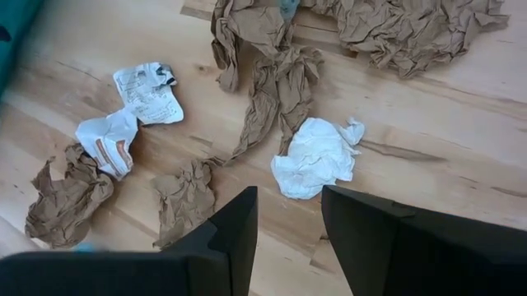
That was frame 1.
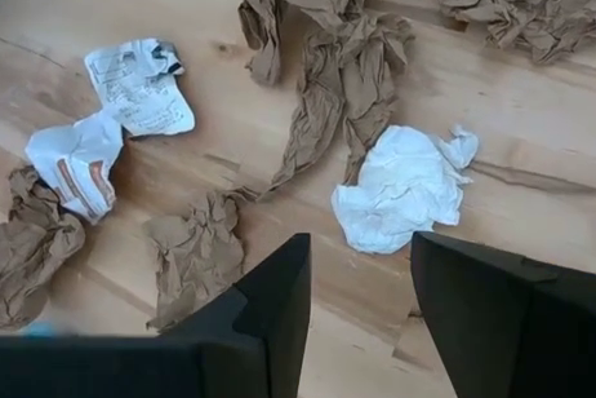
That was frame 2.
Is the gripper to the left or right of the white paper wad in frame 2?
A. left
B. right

B

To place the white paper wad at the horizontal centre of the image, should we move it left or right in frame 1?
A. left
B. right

B

